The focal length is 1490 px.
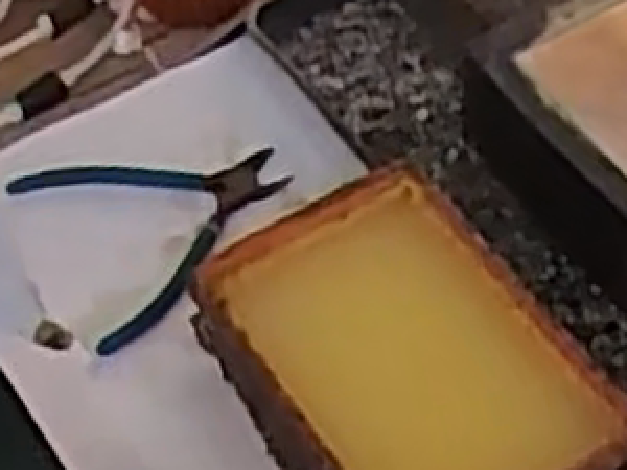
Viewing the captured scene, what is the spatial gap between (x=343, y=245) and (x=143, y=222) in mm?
141

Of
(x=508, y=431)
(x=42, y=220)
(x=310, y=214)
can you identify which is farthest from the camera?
(x=42, y=220)

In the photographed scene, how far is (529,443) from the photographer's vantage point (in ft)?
2.20

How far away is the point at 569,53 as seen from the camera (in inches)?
30.28

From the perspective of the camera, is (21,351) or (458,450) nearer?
(458,450)

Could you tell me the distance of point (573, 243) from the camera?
0.78 meters

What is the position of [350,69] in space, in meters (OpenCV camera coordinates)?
(0.022, -0.099, 0.894)

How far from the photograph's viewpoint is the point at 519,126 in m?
0.77

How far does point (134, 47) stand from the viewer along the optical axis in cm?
92.7

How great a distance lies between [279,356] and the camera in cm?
73.5

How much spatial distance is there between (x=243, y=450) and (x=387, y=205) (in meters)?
0.14

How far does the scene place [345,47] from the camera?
0.90m

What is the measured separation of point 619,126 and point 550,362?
0.14 meters

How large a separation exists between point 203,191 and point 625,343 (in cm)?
24.7

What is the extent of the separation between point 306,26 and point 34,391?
28.5cm

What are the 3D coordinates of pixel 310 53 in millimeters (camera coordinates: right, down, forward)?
(-2, -109, 900)

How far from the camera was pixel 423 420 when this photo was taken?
0.69 metres

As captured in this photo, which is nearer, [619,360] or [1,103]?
[619,360]

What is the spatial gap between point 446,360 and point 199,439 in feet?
0.44

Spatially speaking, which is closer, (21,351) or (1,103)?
(21,351)

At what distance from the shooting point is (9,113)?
0.90 meters

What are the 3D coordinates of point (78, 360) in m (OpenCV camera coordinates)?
(-0.118, 0.063, 0.768)

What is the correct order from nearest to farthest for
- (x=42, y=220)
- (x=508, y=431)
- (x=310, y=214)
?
(x=508, y=431)
(x=310, y=214)
(x=42, y=220)
